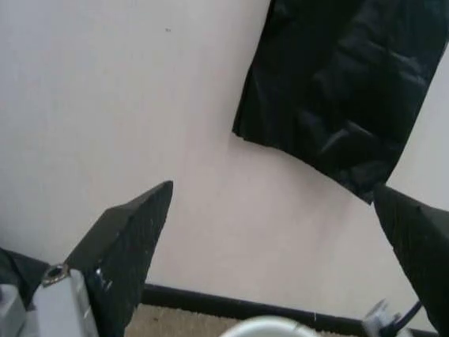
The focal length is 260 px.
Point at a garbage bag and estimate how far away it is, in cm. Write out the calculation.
Position in the image: (340, 76)
Opposite edges: (261, 36), (421, 104)
Apparent size = sqrt((421 - 261)^2 + (104 - 36)^2) = 174 px
Actual size ≈ 28.6 cm
Distance = focal length * actual size / apparent size = 260 * 28.6 / 174 = 42.7 cm
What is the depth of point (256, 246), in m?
0.629
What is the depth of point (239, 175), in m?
0.541
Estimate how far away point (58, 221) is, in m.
0.524
